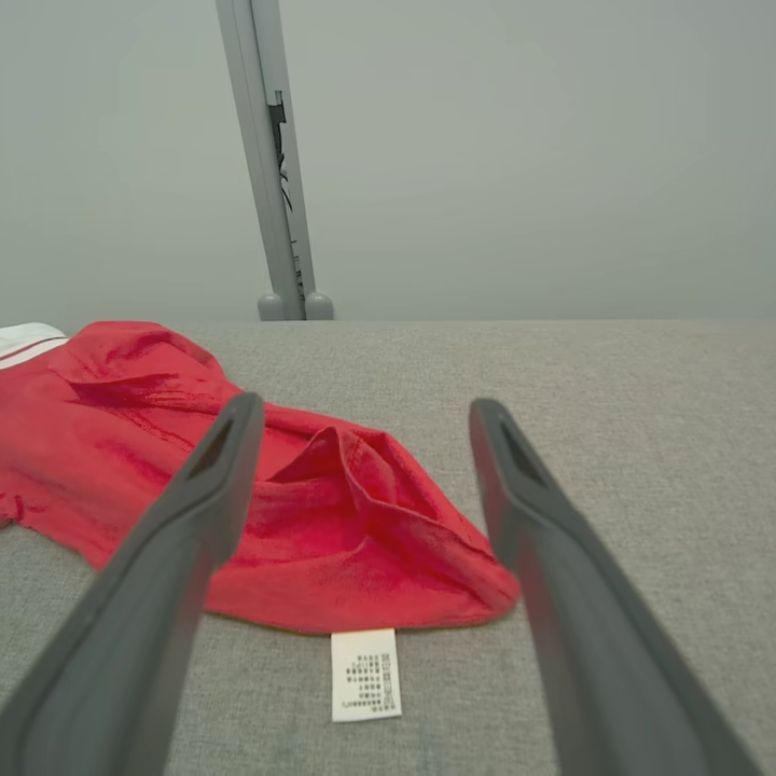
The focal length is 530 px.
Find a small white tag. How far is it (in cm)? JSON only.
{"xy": [362, 648], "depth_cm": 20.3}
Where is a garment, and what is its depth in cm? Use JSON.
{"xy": [27, 427], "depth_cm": 26.8}
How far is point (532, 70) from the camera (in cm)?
54.9
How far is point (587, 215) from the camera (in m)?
0.63
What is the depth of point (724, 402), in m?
0.31
